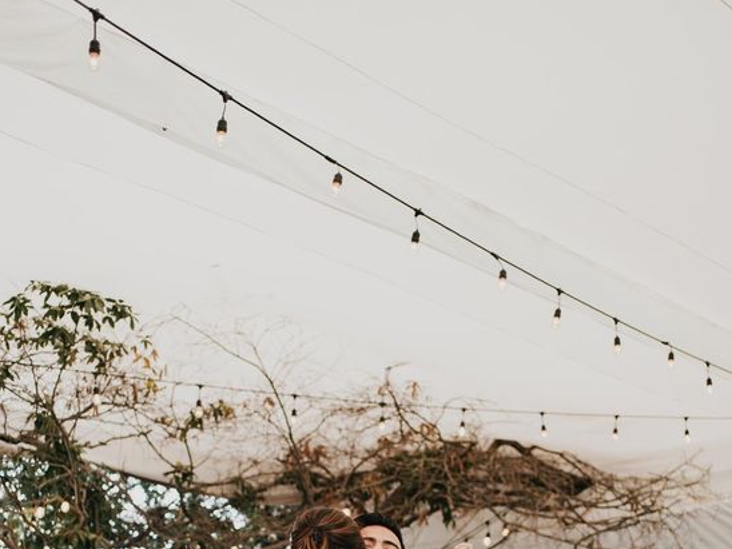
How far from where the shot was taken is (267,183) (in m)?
4.14

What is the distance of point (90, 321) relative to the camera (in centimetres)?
481

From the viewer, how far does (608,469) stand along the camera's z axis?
7.39 meters

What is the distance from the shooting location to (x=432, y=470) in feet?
22.8

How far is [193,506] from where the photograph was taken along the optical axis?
6901 millimetres

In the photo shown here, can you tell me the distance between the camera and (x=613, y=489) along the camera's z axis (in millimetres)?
7148

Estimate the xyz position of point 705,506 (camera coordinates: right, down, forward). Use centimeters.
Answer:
(225, 154, 715)

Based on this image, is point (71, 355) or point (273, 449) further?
point (273, 449)

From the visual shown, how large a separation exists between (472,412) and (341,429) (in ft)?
2.71

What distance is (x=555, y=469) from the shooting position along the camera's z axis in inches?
282

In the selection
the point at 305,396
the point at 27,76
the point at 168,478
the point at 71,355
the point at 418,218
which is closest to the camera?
the point at 27,76

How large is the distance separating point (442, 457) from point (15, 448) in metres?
2.62

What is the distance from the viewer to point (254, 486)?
24.7 ft

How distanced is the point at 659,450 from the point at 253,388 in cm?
275

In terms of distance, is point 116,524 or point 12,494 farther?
point 116,524

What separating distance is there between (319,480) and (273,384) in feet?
5.57

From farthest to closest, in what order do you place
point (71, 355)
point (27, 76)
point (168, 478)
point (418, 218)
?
1. point (168, 478)
2. point (71, 355)
3. point (418, 218)
4. point (27, 76)

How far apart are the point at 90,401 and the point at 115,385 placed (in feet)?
0.77

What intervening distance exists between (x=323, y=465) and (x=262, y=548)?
0.70m

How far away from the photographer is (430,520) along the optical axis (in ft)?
26.3

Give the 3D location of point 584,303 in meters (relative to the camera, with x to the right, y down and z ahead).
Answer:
(0.96, 0.13, 4.77)

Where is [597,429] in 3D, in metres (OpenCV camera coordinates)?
(1.42, 0.95, 6.61)

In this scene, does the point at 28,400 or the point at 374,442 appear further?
the point at 374,442
